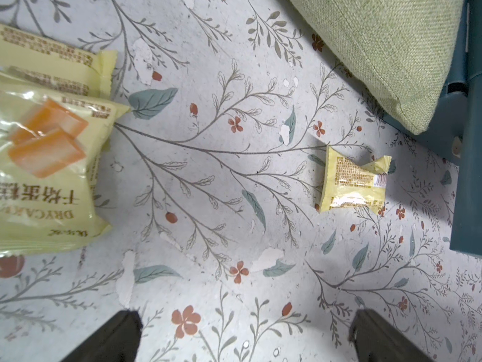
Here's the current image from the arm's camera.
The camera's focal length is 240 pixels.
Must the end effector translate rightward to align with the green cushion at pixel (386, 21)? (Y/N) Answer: Y
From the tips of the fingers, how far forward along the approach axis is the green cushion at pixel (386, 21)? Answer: 12.0 centimetres
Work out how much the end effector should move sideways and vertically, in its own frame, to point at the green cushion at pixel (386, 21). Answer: 8.6 centimetres to the right, 10.8 centimetres up
